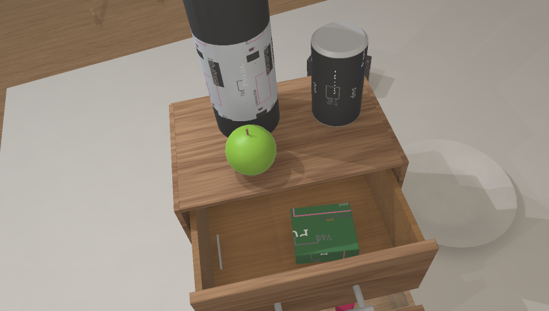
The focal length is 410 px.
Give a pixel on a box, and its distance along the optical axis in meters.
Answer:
(324, 233), 0.561 meters

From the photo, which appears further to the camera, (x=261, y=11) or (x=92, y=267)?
(x=92, y=267)

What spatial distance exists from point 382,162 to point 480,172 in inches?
15.10

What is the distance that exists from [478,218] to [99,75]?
952 mm

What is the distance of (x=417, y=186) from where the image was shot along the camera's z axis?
786 mm

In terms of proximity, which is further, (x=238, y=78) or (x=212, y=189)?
(x=212, y=189)

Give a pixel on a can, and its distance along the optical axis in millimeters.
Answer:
(338, 72), 472 millimeters

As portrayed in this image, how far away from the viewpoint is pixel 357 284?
1.570 feet

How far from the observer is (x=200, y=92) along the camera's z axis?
1.006 metres

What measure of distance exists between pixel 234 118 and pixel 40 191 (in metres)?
0.572

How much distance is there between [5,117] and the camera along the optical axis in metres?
1.009

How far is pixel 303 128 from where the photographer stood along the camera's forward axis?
1.812ft

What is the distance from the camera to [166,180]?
849mm

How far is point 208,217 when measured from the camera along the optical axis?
2.051ft

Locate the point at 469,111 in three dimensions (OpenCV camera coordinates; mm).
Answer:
(426, -97, 899)

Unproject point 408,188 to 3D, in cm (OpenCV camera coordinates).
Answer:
(25.6, 6.4, 78.4)

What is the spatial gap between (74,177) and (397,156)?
2.253 ft

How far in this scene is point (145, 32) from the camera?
2300 millimetres

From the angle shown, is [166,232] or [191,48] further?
[191,48]

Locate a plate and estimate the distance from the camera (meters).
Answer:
(457, 193), 0.770 meters
